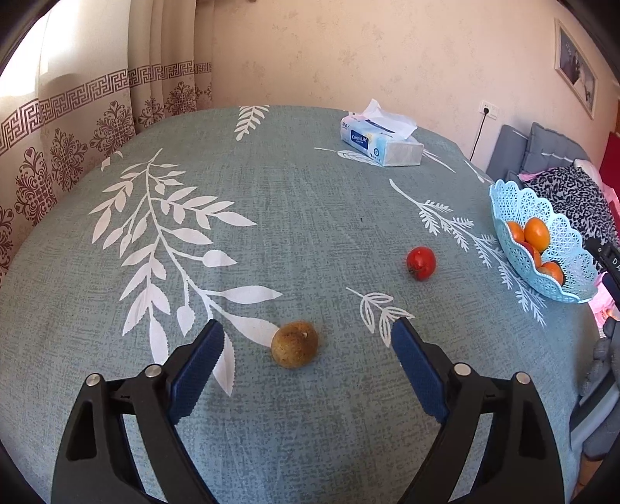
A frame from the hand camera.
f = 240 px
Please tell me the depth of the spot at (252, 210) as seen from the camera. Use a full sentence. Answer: The camera sees the spot at (252, 210) at a depth of 23.1 cm.
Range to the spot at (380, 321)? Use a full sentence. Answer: The picture puts the spot at (380, 321) at a depth of 15.8 cm.
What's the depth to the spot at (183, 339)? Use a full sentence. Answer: Along the camera's viewing axis, the spot at (183, 339) is 13.3 cm out.
